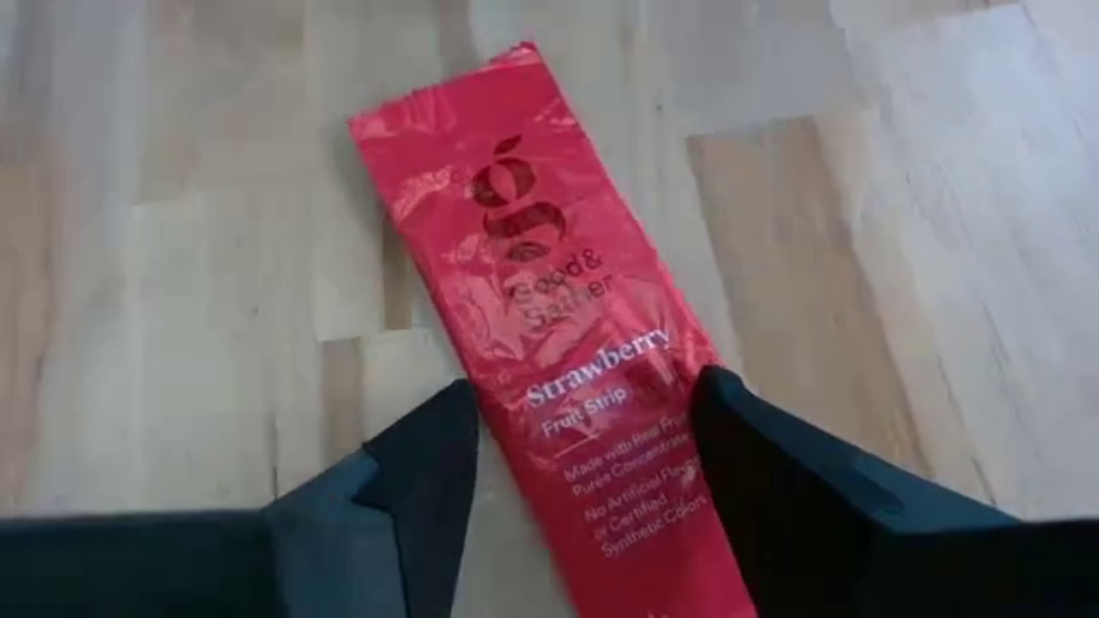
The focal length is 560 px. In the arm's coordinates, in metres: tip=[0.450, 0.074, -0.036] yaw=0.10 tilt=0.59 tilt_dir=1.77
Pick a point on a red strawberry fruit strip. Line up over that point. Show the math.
Red strawberry fruit strip: at (550, 327)
Where the gripper would land: (602, 405)
Gap right in the image ≈ -0.010 m
Gap up in the image ≈ 0.016 m
Image right, in the arm's axes = (cos(yaw), sin(yaw)) = (cos(0.10), sin(0.10)) = (0.995, 0.100)
Image up, in the arm's axes = (-sin(yaw), cos(yaw)) = (-0.100, 0.995)
Move = gap right × image right + gap up × image up = -0.010 × (0.995, 0.100) + 0.016 × (-0.100, 0.995) = (-0.012, 0.015) m
New position = tip + move = (0.450, 0.074) + (-0.012, 0.015) = (0.438, 0.089) m
Length of the move = √((-0.012)² + 0.015²) = 0.019 m
Lined up already (within 0.02 m)? 0.019 < 0.02, so yes
